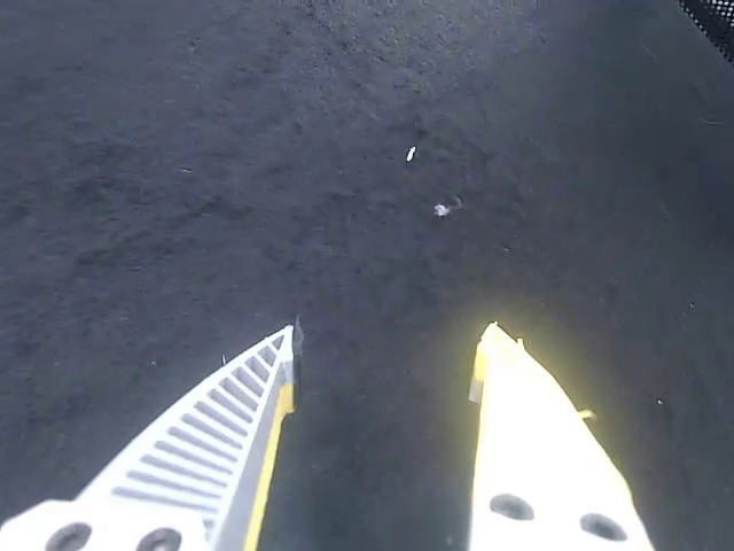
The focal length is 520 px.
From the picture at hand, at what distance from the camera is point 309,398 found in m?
0.179

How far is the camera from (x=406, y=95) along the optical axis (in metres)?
0.237

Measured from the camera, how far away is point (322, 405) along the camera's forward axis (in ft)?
0.589

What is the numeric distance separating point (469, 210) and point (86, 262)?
15.1cm

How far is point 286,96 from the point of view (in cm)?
21.4

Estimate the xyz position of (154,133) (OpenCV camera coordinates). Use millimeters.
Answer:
(-72, -49, 190)

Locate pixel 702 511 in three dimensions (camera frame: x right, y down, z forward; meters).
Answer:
(0.148, 0.103, 0.220)

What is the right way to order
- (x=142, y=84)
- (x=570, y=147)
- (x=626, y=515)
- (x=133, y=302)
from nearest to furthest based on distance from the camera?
(x=626, y=515), (x=133, y=302), (x=142, y=84), (x=570, y=147)

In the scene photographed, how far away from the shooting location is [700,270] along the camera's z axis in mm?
267

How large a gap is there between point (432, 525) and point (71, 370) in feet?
0.419

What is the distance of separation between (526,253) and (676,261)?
3.58 inches

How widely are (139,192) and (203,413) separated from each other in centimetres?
10.8

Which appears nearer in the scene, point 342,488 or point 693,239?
point 342,488

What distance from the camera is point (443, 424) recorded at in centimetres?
19.3

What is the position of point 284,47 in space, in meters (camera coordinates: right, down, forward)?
(-0.029, -0.094, 0.222)

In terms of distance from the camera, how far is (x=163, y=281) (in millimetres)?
174

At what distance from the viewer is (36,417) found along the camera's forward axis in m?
0.150

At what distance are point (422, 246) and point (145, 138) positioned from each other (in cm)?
11.3

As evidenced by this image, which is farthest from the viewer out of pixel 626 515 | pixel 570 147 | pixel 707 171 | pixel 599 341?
pixel 707 171

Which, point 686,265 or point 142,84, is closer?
point 142,84

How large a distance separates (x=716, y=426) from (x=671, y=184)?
0.125 metres

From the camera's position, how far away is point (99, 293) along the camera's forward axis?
6.55 inches

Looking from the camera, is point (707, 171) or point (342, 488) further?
point (707, 171)
